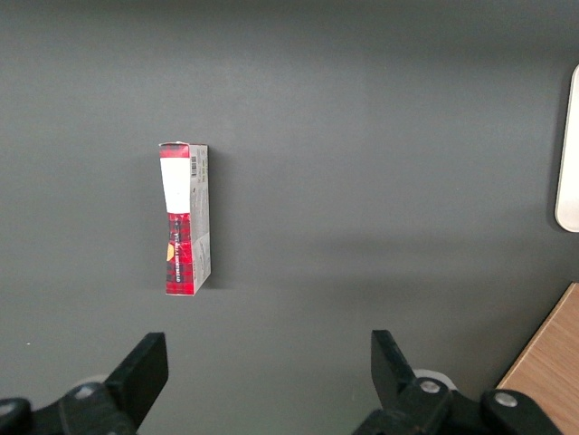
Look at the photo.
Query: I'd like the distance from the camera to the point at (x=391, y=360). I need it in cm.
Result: 11 cm
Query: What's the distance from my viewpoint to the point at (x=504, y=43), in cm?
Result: 49 cm
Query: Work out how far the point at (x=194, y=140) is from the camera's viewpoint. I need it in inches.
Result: 21 in
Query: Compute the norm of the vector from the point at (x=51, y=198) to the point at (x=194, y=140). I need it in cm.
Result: 24 cm
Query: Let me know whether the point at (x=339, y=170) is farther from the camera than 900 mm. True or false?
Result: false
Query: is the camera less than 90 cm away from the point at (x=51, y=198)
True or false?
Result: true
